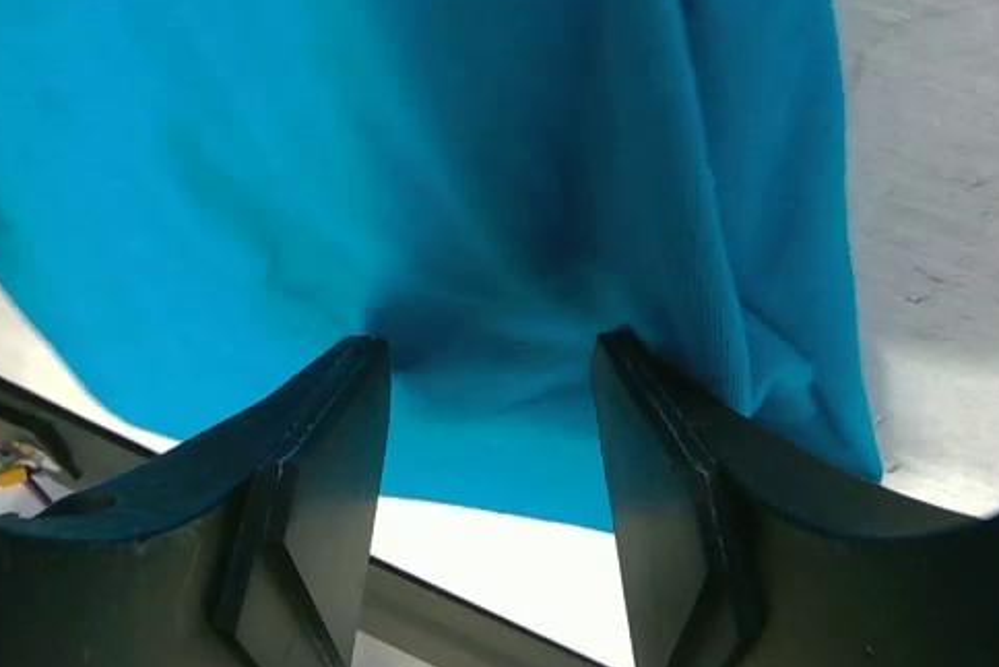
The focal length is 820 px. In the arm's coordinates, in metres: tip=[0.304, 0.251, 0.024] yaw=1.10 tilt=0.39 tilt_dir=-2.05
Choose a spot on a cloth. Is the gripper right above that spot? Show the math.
Cloth: pixel (271, 50)
Going straight down, the gripper lands at: (482, 329)
Gap right in the image ≈ -0.038 m
Gap up in the image ≈ 0.048 m
Image right, in the arm's axes = (cos(yaw), sin(yaw)) = (cos(1.10), sin(1.10)) = (0.454, 0.891)
Image up, in the arm's axes = (-sin(yaw), cos(yaw)) = (-0.891, 0.454)
Move = gap right × image right + gap up × image up = -0.038 × (0.454, 0.891) + 0.048 × (-0.891, 0.454) = (-0.060, -0.012) m
New position = tip + move = (0.304, 0.251) + (-0.060, -0.012) = (0.244, 0.239) m
Length of the move = √((-0.060)² + (-0.012)²) = 0.061 m
Lined up (within 0.02 m)? 0.061 ≥ 0.02, so no
